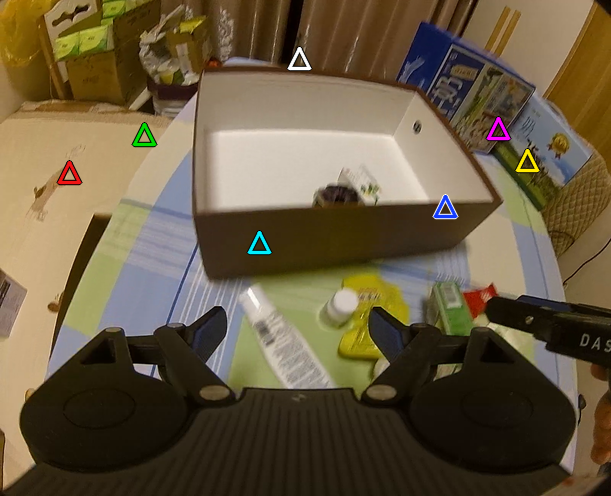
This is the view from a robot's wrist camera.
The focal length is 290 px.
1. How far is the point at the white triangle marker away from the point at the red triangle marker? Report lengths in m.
The distance is about 1.224m.
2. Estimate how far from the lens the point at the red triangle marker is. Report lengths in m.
Roughly 0.640m from the viewpoint.
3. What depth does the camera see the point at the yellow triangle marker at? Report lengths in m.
Roughly 0.483m.
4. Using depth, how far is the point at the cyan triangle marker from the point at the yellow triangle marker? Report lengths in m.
It's about 0.646m.
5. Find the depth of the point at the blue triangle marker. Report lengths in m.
It's about 0.254m away.
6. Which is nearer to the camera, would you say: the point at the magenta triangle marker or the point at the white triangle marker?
The point at the magenta triangle marker.
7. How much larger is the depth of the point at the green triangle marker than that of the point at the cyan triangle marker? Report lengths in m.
Roughly 0.526m.
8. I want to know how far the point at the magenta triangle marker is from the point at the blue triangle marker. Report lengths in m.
Around 0.432m, point to point.
